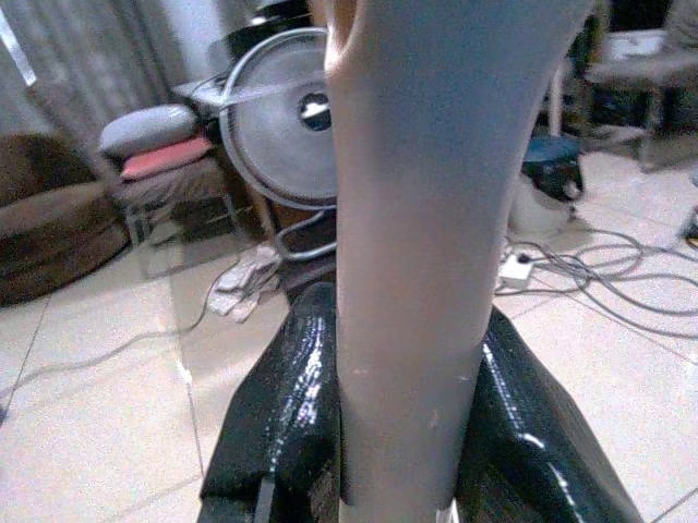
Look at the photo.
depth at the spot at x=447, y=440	6.3 centimeters
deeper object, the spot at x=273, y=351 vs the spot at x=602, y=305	the spot at x=602, y=305
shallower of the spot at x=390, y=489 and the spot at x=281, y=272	the spot at x=390, y=489
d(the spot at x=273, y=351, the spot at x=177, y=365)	122.8 centimeters
